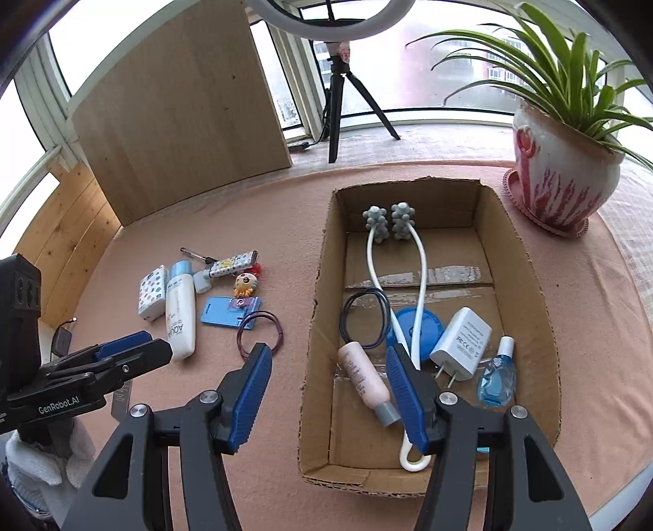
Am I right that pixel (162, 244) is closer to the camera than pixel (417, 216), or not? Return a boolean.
False
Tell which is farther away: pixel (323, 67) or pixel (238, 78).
Pixel (323, 67)
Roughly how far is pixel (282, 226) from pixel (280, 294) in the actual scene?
Roughly 10.9 cm
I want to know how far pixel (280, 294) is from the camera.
Roughly 27.0 cm
